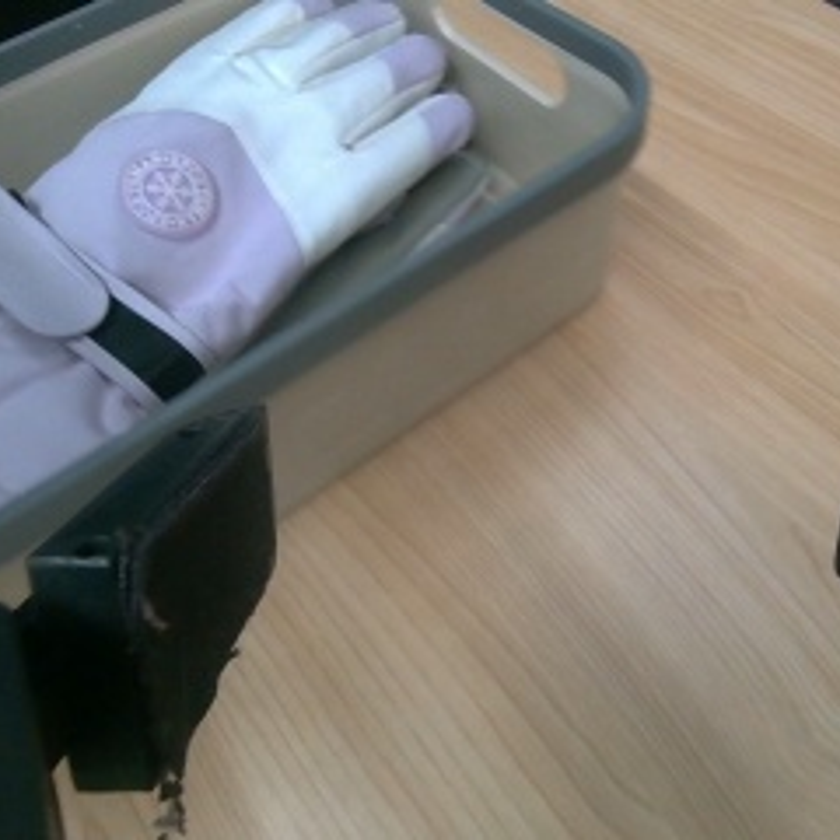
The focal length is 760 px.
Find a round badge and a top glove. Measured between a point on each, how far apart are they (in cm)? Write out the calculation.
Round badge: at (166, 180), depth ≈ 24.5 cm
Top glove: at (12, 358), depth ≈ 22.0 cm
Gap in the image plane ≈ 6.9 cm
Depth gap = 24.5 - 22.0 = 2.5 cm
Distance = √(gap in the image plane² + depth gap²) = √(6.9² + 2.5²) = 7.3 cm
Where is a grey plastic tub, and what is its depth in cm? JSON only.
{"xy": [397, 323], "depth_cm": 22.4}
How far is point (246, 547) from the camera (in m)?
0.085
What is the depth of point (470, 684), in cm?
23.4
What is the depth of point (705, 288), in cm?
30.6
